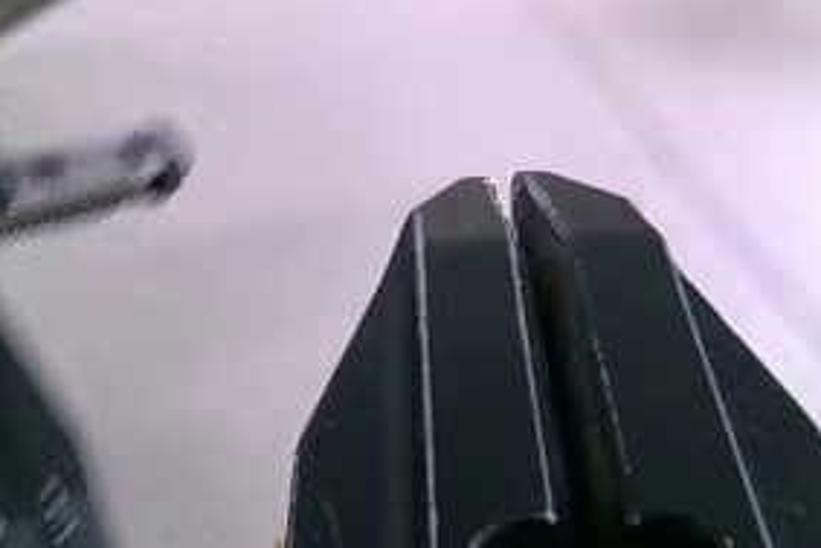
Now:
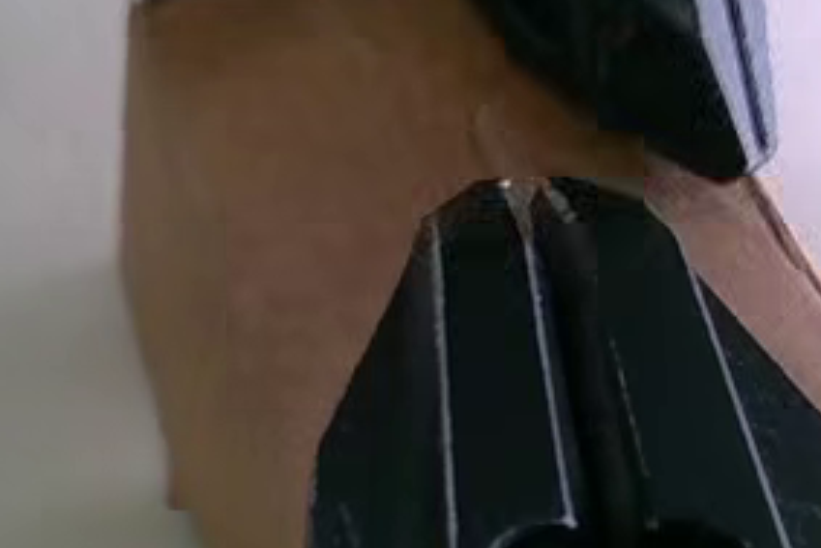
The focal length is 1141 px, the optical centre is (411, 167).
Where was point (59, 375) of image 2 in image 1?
out of view
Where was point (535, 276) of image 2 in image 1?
on the gripper
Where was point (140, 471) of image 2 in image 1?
out of view
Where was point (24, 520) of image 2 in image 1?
out of view
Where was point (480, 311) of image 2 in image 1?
on the gripper
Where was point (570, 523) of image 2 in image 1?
on the gripper
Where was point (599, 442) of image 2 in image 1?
on the gripper
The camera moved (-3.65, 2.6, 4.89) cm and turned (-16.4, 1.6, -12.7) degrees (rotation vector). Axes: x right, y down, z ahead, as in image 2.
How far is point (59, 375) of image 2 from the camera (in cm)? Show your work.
Same point in image 1: out of view, so can't triangulate
Estimated depth ~ 15.4 cm
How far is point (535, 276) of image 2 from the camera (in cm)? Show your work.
Same point in image 1: it moves with the camera, so can't triangulate
Estimated depth ~ 8.1 cm
